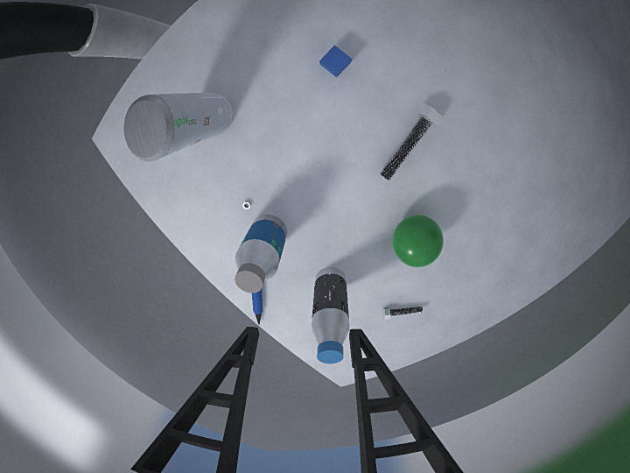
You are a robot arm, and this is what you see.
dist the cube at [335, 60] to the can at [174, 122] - 0.165 m
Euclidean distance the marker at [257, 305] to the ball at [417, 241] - 0.267 m
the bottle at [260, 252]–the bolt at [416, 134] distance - 0.214 m
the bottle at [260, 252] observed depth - 0.256 m
